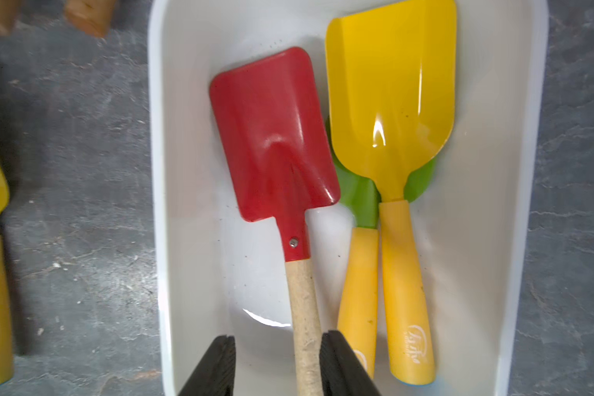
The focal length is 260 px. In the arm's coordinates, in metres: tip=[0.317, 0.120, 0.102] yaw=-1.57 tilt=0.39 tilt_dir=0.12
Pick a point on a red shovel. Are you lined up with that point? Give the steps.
Red shovel: pixel (264, 95)
Spot straight below the gripper: (284, 285)
Offset right in the picture ~ -0.013 m
Offset up in the picture ~ 0.107 m
Picture right, in the arm's axes = (cos(yaw), sin(yaw)) = (cos(-1.57), sin(-1.57)) = (0.001, -1.000)
Picture up, in the arm's axes = (-sin(yaw), cos(yaw)) = (1.000, 0.001)
Move = offset right * picture right + offset up * picture up = -0.013 * (0.001, -1.000) + 0.107 * (1.000, 0.001) = (0.107, 0.013) m
New position = tip + move = (0.317, 0.120) + (0.107, 0.013) = (0.424, 0.133) m
Distance to move = sqrt(0.107**2 + 0.013**2) = 0.108 m
Lined up (within 0.02 m)? 0.108 >= 0.02, so no
